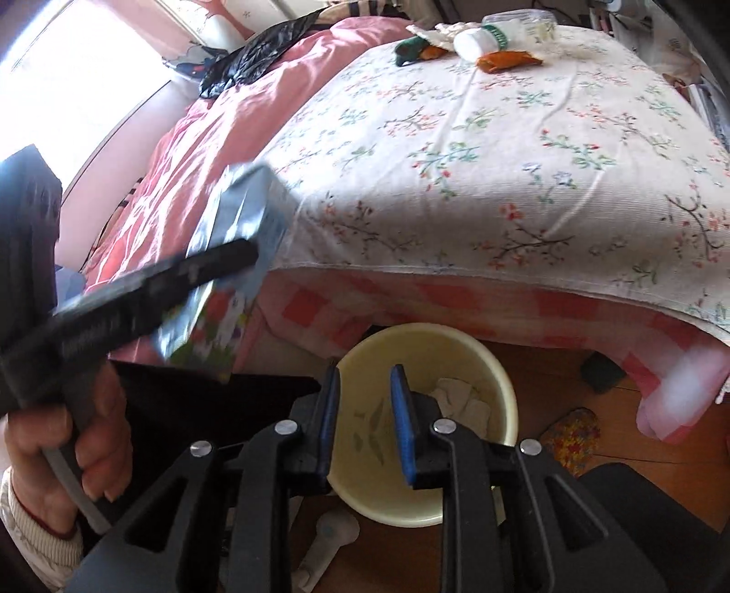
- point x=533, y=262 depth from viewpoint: 0.14 m.
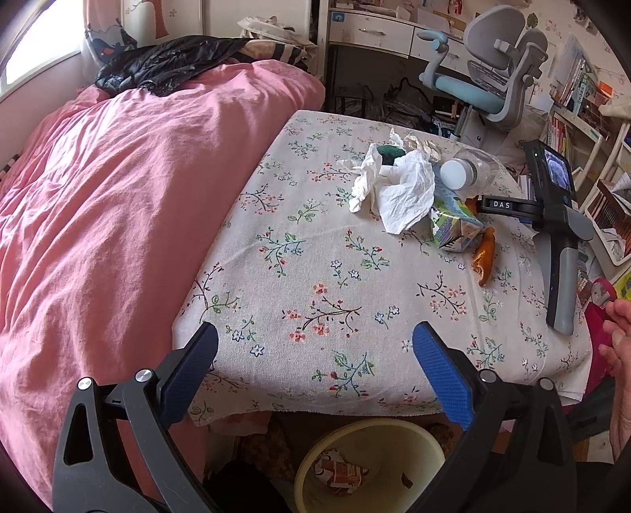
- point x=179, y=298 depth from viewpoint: 0.18 m.
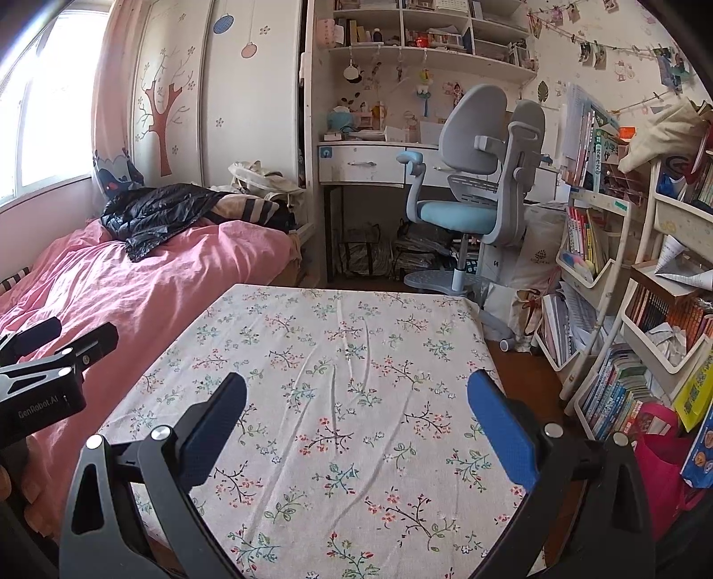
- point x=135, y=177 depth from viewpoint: 1.08 m.
